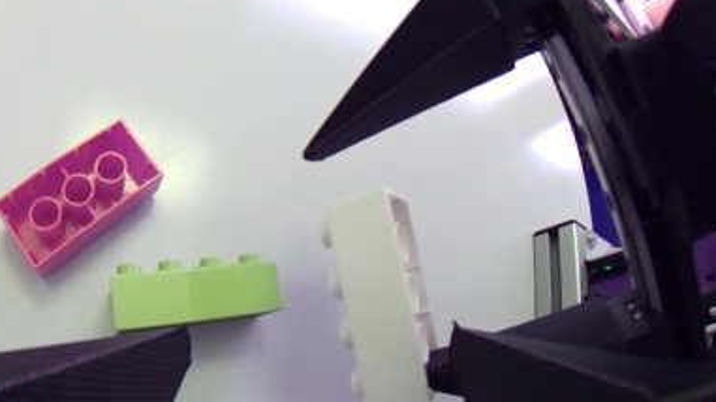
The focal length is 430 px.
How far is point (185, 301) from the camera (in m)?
0.14
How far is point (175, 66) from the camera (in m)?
0.20
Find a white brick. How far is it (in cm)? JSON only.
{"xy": [378, 299], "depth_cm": 11.7}
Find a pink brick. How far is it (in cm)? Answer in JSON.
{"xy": [77, 196], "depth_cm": 14.9}
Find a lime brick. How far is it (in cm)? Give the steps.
Position in the image: (196, 290)
Edges: (193, 264), (198, 322)
Span in the image = √((198 − 193)² + (322 − 264)²) = 58 px
Physical span ≈ 2.1 cm
Depth = focal length × physical span ÷ span in the image = 430 × 2.1 ÷ 58 = 15.6 cm
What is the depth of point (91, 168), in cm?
15.5
